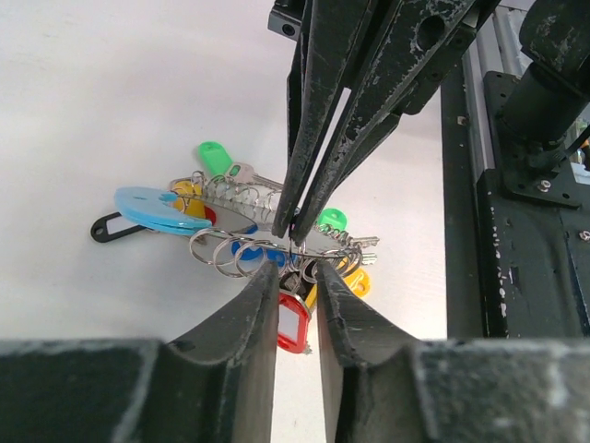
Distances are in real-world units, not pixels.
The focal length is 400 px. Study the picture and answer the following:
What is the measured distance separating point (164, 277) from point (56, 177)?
13.3 centimetres

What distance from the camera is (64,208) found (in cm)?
30.4

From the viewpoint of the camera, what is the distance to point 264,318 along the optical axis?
9.3 cm

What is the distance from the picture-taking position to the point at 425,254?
305 mm

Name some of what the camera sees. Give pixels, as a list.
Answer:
- red-tagged key (291, 319)
- keyring (153, 209)

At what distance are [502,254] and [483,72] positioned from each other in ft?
0.886

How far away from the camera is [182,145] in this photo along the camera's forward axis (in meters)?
0.356

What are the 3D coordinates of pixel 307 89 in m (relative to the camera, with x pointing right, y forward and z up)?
(0.004, 0.129, 0.042)

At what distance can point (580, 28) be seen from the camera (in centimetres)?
29.4

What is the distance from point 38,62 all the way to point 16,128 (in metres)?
0.105

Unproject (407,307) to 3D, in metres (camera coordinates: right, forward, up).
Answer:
(0.078, 0.276, -0.060)

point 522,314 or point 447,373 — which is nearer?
point 447,373

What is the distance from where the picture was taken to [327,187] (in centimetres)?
13.7

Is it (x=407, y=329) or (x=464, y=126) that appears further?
(x=464, y=126)

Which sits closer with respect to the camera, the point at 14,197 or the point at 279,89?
the point at 14,197

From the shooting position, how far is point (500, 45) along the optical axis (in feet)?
1.713

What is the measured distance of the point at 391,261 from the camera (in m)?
0.299

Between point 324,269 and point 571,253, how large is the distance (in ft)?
0.894
